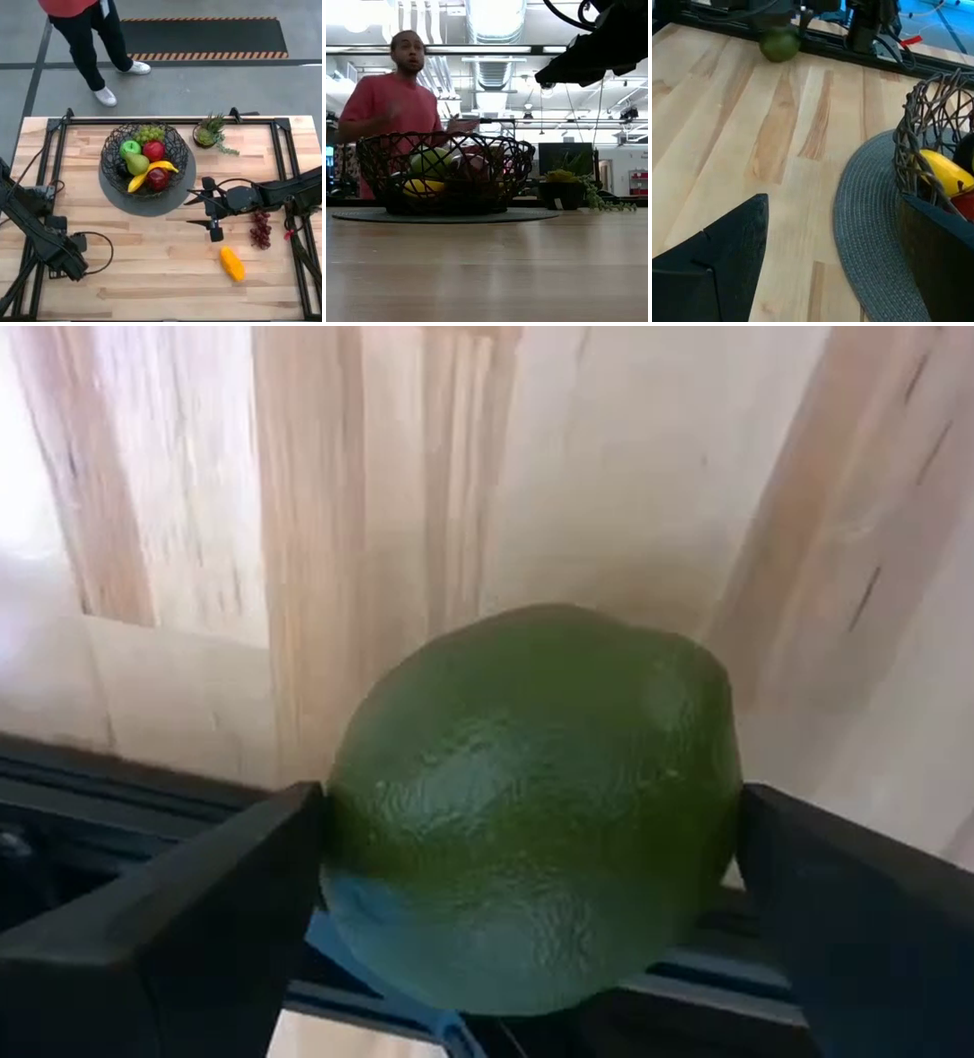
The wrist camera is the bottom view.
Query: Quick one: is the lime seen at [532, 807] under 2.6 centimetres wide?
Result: no
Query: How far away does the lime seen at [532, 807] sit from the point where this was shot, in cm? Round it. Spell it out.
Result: nine centimetres
